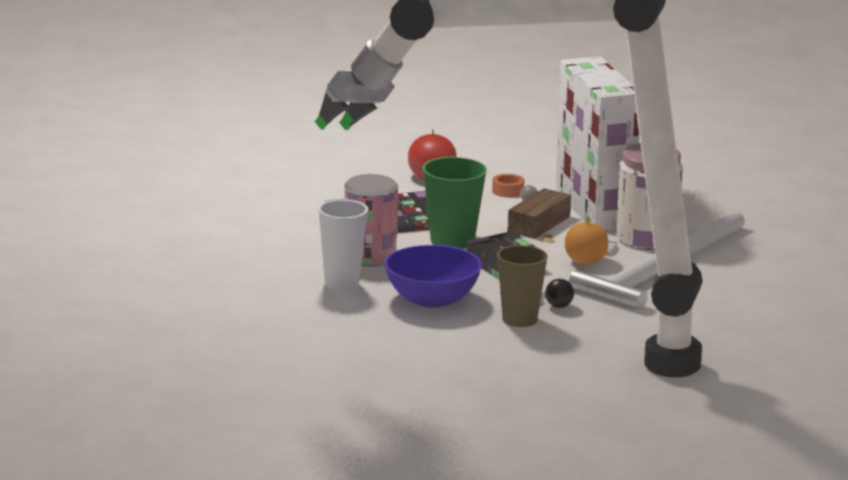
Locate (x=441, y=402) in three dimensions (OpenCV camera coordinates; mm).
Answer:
(22, 204, 4605)

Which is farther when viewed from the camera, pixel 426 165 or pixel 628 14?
pixel 426 165

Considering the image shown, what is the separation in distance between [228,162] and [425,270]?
1.692 feet

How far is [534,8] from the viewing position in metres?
4.563

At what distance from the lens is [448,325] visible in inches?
189.92

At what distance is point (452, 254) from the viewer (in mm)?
4936

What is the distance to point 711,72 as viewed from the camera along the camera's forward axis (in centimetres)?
574.3

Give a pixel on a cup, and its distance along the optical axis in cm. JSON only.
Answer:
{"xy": [453, 199], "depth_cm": 502.1}

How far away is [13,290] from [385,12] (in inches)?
49.43

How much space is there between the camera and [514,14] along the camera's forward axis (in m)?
4.572

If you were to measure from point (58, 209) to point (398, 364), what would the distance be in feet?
2.265

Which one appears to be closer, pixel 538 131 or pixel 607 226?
pixel 607 226

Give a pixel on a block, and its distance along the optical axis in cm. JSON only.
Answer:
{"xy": [539, 213], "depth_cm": 509.6}

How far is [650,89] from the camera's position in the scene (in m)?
4.564

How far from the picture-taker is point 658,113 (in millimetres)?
4575

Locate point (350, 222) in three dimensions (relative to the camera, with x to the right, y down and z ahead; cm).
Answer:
(-9.8, -2.3, 487.5)

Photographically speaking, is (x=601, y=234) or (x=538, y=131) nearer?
(x=601, y=234)

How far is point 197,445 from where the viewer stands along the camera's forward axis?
447.5 cm

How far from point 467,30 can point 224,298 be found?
44.92 inches
